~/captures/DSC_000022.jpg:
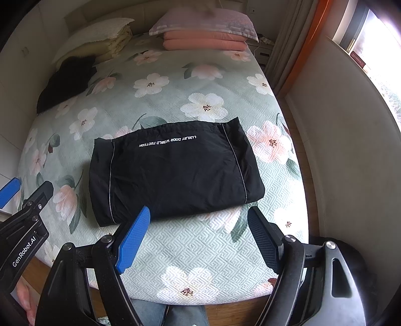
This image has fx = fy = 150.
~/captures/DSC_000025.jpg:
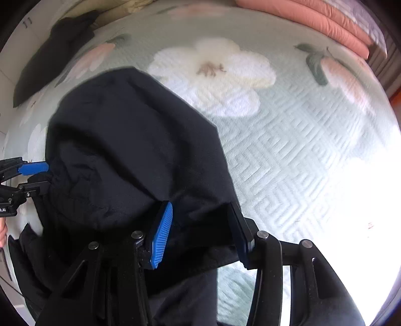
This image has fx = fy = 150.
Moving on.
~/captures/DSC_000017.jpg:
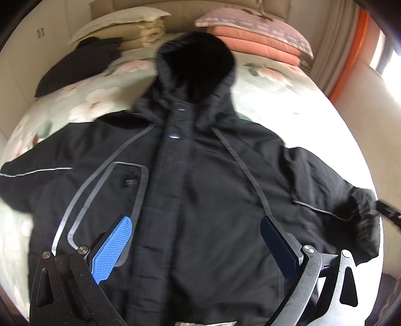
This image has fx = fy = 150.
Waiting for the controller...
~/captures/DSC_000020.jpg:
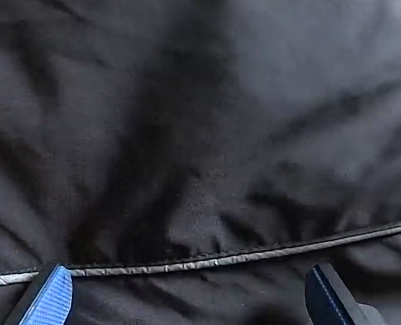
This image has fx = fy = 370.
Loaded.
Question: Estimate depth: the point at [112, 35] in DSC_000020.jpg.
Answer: 0.132 metres

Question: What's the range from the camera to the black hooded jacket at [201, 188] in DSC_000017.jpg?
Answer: 0.245 metres

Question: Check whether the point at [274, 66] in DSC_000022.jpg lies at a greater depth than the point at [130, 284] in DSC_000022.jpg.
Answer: yes

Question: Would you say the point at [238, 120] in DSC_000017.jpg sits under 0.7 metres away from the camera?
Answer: yes

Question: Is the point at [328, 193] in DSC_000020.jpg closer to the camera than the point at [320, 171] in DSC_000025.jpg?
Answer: yes

